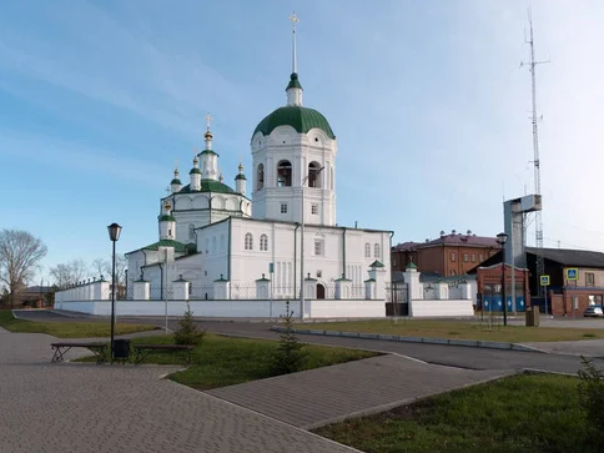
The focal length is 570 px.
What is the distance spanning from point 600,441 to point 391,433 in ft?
8.32

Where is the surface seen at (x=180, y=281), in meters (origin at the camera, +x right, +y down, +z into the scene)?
(-8.52, 3.84, 39.66)

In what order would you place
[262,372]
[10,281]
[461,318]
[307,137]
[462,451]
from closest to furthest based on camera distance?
[462,451]
[262,372]
[461,318]
[307,137]
[10,281]

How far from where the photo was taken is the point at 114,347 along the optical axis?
1584cm

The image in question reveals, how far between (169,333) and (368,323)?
10.6 meters

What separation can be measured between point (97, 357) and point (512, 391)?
39.3 feet

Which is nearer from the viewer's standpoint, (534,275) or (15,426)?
(15,426)

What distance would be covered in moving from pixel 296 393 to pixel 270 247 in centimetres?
3562

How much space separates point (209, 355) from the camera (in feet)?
53.3

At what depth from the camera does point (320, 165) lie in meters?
49.7

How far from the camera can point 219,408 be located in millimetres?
9653

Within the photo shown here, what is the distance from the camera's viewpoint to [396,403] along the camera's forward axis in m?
9.07

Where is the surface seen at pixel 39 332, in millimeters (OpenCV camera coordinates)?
(-13703, 5531, 29260)

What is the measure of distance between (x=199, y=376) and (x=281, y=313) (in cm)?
2283

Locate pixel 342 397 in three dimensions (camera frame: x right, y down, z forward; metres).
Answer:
(0.69, 2.92, 9.77)

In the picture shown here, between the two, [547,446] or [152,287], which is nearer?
[547,446]

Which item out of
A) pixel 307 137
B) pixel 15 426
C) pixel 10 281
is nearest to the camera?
pixel 15 426

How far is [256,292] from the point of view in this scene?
4013 cm

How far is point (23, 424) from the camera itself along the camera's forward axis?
844 centimetres

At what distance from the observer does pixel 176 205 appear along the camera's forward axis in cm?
5869

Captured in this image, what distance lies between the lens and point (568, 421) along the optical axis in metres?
7.25

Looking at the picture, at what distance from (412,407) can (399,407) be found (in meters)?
0.19
